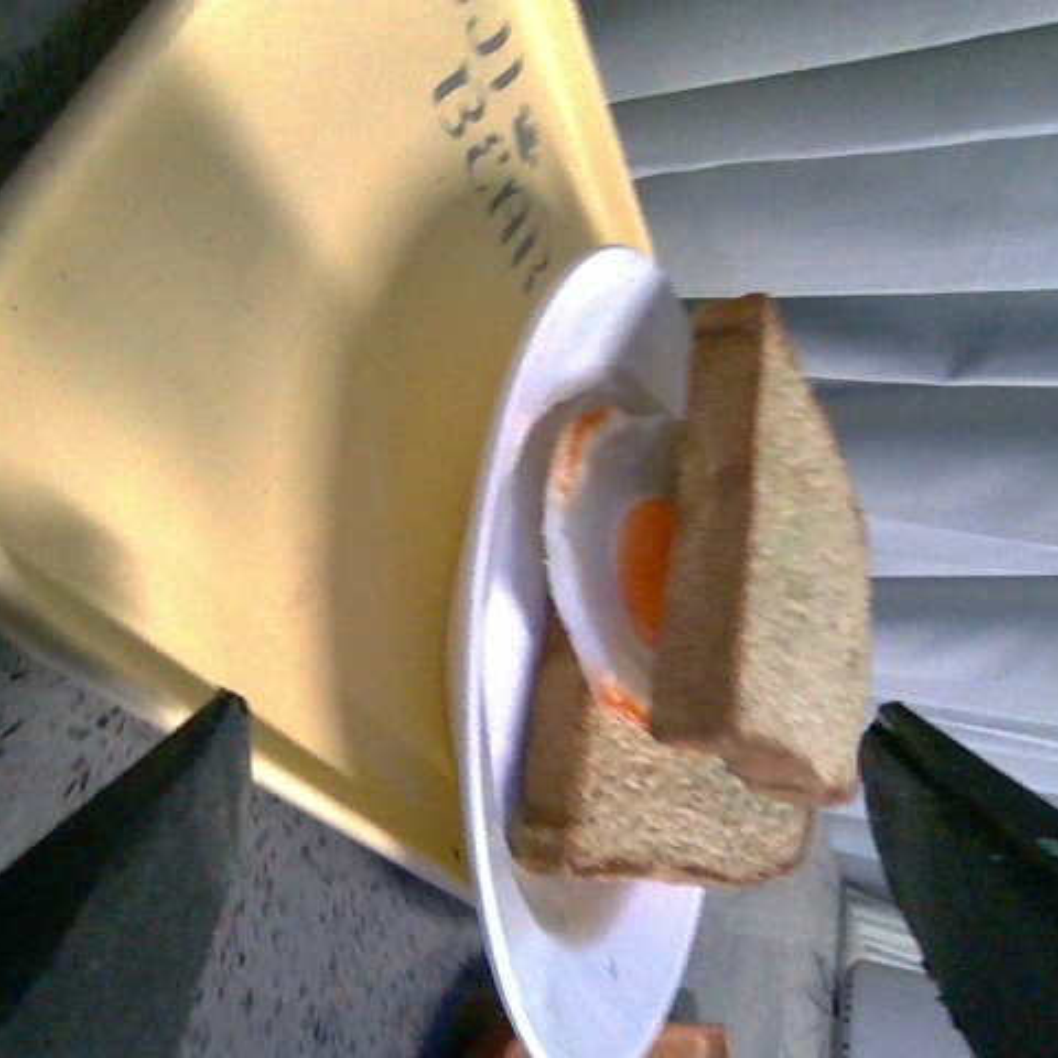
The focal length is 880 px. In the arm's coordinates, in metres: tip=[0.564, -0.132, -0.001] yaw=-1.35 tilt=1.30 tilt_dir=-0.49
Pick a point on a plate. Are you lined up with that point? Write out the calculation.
Plate: at (587, 953)
Where the gripper would land if lowered vertically: (129, 731)
Offset right in the image ≈ 0.136 m
Offset up in the image ≈ -0.045 m
Image right, in the arm's axes = (cos(yaw), sin(yaw)) = (cos(-1.35), sin(-1.35)) = (0.219, -0.976)
Image up, in the arm's axes = (-sin(yaw), cos(yaw)) = (0.976, 0.219)
Move = offset right · image right + offset up · image up = 0.136 · (0.219, -0.976) + (-0.045) · (0.976, 0.219) = (-0.014, -0.143) m
Target = tip + move = (0.564, -0.132) + (-0.014, -0.143) = (0.550, -0.275) m
Distance to move = √((-0.014)² + (-0.143)²) = 0.144 m
Lined up (within 0.02 m)? 0.144 ≥ 0.02, so no
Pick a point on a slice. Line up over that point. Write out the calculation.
Slice: at (763, 651)
Where the gripper would land if lowered vertically: (129, 731)
Offset right in the image ≈ 0.112 m
Offset up in the image ≈ 0.026 m
Image right, in the arm's axes = (cos(yaw), sin(yaw)) = (cos(-1.35), sin(-1.35)) = (0.219, -0.976)
Image up, in the arm's axes = (-sin(yaw), cos(yaw)) = (0.976, 0.219)
Move = offset right · image right + offset up · image up = 0.112 · (0.219, -0.976) + 0.026 · (0.976, 0.219) = (0.050, -0.104) m
Target = tip + move = (0.564, -0.132) + (0.050, -0.104) = (0.614, -0.236) m
Distance to move = √(0.050² + (-0.104)²) = 0.115 m
Already lined up (within 0.02 m)? 0.115 ≥ 0.02, so no
